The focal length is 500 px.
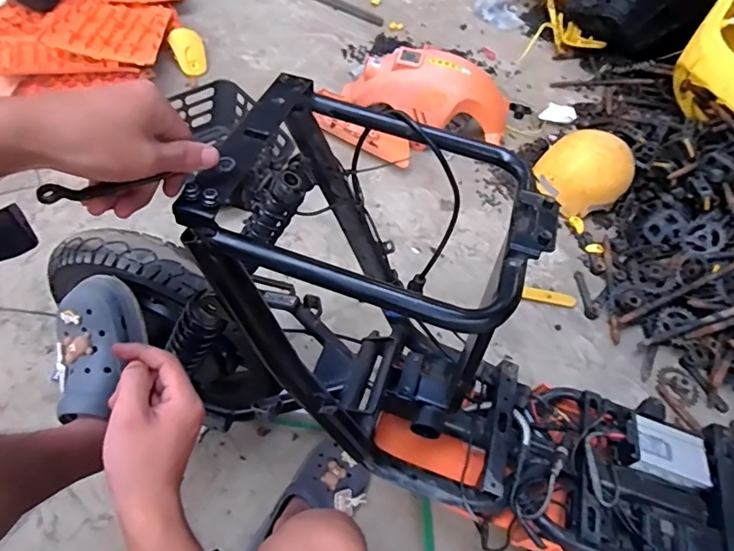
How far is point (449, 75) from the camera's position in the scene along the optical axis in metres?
1.263

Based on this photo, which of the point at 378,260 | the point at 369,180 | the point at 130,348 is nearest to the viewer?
the point at 130,348

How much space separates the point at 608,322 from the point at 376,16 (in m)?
1.229

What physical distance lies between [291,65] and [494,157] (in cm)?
117.7

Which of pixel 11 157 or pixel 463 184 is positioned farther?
pixel 463 184

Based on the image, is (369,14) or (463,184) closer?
(463,184)

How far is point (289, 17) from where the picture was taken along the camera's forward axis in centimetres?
161.9

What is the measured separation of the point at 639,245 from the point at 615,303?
0.594 feet

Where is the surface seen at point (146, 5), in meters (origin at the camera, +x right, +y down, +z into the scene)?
(-0.653, -0.799, 1.447)

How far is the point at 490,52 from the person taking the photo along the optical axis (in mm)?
1684

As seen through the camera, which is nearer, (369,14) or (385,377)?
(385,377)

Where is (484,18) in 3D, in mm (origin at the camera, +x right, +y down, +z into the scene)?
(403, -888, 1774)

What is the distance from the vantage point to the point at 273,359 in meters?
0.484

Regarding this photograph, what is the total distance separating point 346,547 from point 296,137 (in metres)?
0.393

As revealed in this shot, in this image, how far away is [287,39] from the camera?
156.1 cm

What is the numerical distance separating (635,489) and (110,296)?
71.9 cm

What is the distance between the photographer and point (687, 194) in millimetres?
1253

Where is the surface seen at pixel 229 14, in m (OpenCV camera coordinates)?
(-0.443, -0.835, 1.584)

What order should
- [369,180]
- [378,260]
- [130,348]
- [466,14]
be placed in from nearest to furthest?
[130,348]
[378,260]
[369,180]
[466,14]

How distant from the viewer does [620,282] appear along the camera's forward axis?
118.8 centimetres

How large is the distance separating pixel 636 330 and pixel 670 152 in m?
0.500

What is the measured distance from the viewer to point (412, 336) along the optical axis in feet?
2.384

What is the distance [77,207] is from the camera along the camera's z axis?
107.8 cm
